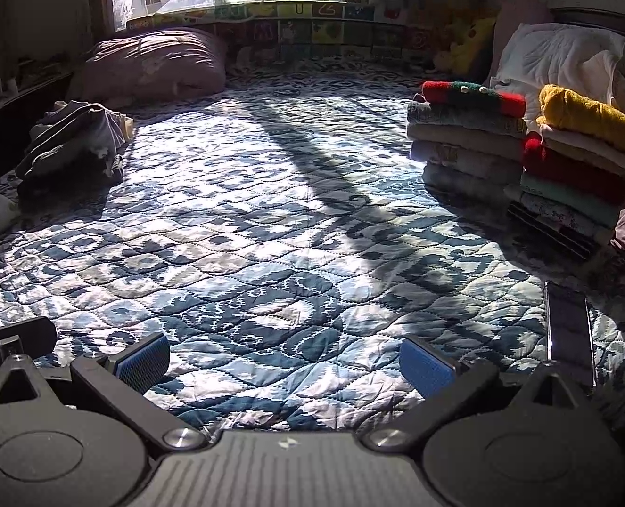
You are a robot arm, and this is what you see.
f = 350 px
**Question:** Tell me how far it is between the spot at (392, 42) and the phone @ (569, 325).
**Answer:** 180.1 cm

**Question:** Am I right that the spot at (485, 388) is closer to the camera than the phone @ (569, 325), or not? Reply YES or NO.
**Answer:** YES

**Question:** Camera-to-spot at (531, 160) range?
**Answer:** 44.8 cm

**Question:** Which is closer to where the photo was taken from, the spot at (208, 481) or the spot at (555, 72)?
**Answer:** The spot at (208, 481)

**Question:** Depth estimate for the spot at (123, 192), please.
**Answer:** 61.3 cm

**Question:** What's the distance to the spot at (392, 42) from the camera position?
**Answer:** 164.7 cm

